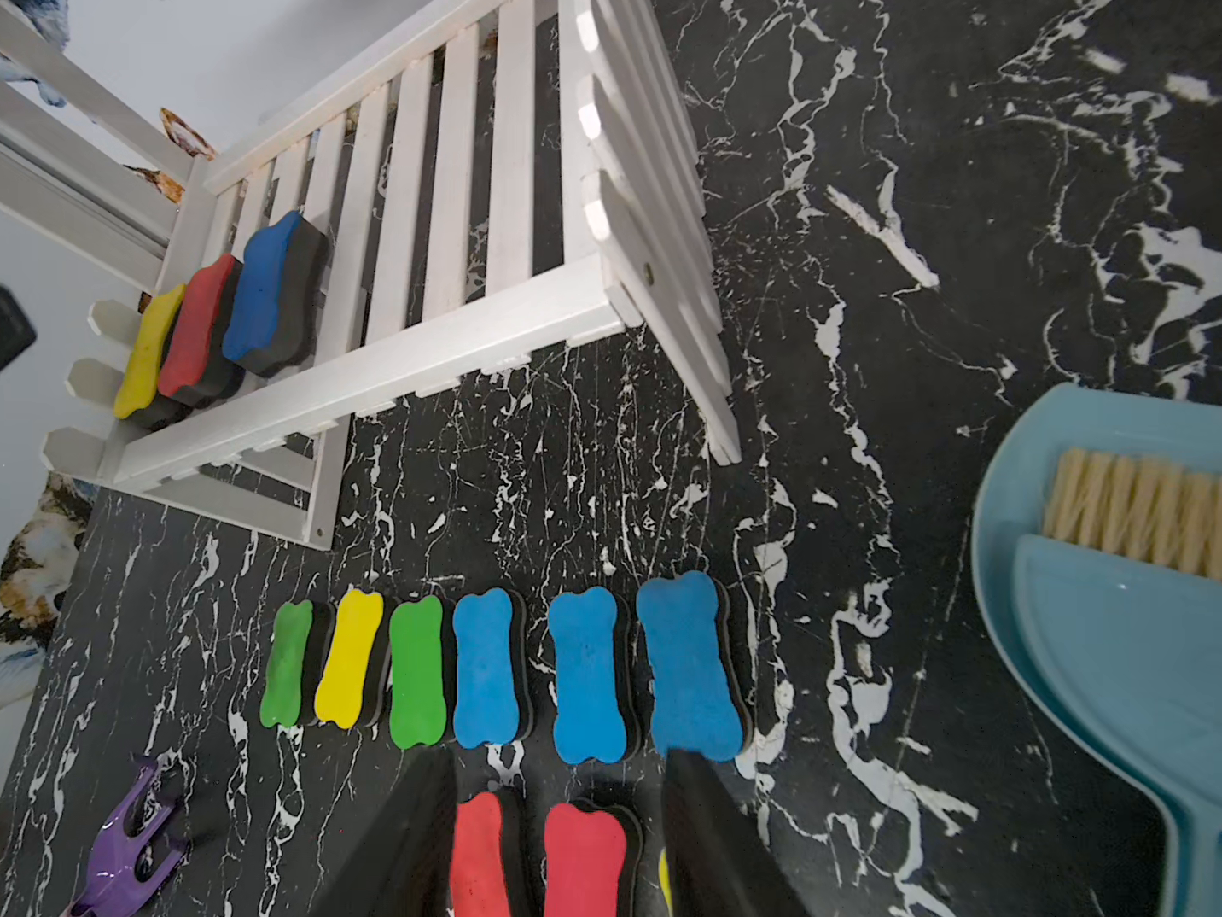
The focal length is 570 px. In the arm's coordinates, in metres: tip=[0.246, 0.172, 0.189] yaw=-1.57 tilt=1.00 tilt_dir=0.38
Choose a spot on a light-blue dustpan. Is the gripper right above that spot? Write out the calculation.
Light-blue dustpan: at (1178, 707)
Where the gripper would land: (777, 756)
Gap right in the image ≈ 0.122 m
Gap up in the image ≈ 0.015 m
Image right, in the arm's axes = (cos(yaw), sin(yaw)) = (cos(-1.57), sin(-1.57)) = (0.001, -1.000)
Image up, in the arm's axes = (-sin(yaw), cos(yaw)) = (1.000, 0.001)
Move = gap right × image right + gap up × image up = 0.122 × (0.001, -1.000) + 0.015 × (1.000, 0.001) = (0.015, -0.122) m
New position = tip + move = (0.246, 0.172) + (0.015, -0.122) = (0.261, 0.050) m
Distance to move = √(0.015² + (-0.122)²) = 0.123 m
Lined up (within 0.02 m)? 0.123 ≥ 0.02, so no
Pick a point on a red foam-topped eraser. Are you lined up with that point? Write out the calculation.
Red foam-topped eraser: at (587, 849)
Where the gripper would land: (777, 756)
Gap right in the image ≈ -0.079 m
Gap up in the image ≈ -0.034 m
Image right, in the arm's axes = (cos(yaw), sin(yaw)) = (cos(-1.57), sin(-1.57)) = (0.001, -1.000)
Image up, in the arm's axes = (-sin(yaw), cos(yaw)) = (1.000, 0.001)
Move = gap right × image right + gap up × image up = -0.079 × (0.001, -1.000) + (-0.034) × (1.000, 0.001) = (-0.034, 0.079) m
New position = tip + move = (0.246, 0.172) + (-0.034, 0.079) = (0.212, 0.251) m
Distance to move = √((-0.034)² + 0.079²) = 0.086 m
Lined up (within 0.02 m)? 0.086 ≥ 0.02, so no
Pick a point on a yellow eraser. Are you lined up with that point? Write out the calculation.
Yellow eraser: at (354, 671)
Where the gripper would land: (777, 756)
Gap right in the image ≈ -0.231 m
Gap up in the image ≈ 0.038 m
Image right, in the arm's axes = (cos(yaw), sin(yaw)) = (cos(-1.57), sin(-1.57)) = (0.001, -1.000)
Image up, in the arm's axes = (-sin(yaw), cos(yaw)) = (1.000, 0.001)
Move = gap right × image right + gap up × image up = -0.231 × (0.001, -1.000) + 0.038 × (1.000, 0.001) = (0.038, 0.231) m
New position = tip + move = (0.246, 0.172) + (0.038, 0.231) = (0.284, 0.403) m
Distance to move = √(0.038² + 0.231²) = 0.234 m
Lined up (within 0.02 m)? 0.234 ≥ 0.02, so no
